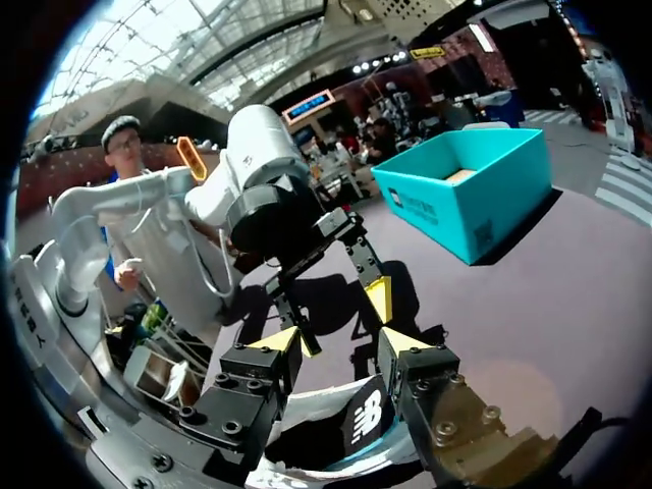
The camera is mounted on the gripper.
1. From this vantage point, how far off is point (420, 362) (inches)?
3.0
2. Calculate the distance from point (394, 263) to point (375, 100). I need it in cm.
651.6
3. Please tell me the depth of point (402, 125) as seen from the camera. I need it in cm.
398.7
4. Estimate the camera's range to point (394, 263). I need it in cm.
42.6
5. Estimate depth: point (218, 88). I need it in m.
3.889
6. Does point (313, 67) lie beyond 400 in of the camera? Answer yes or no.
No
